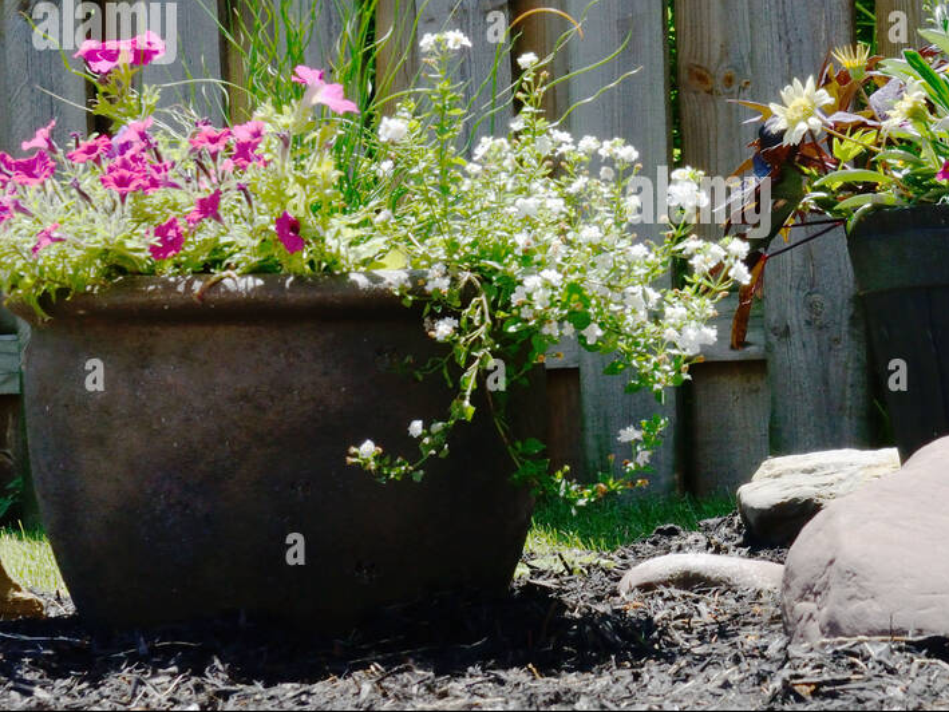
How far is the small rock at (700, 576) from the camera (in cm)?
270.9
